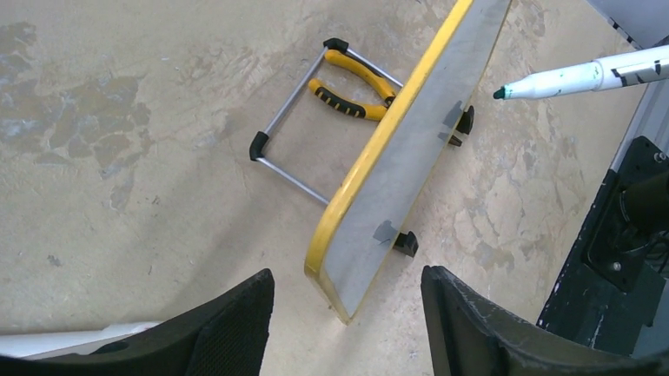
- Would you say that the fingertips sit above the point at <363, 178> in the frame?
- No.
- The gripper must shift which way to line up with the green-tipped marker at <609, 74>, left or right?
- Should be right.
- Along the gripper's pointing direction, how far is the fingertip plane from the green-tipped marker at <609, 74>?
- Estimated 0.023 metres.
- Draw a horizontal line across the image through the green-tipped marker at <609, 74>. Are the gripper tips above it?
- No.
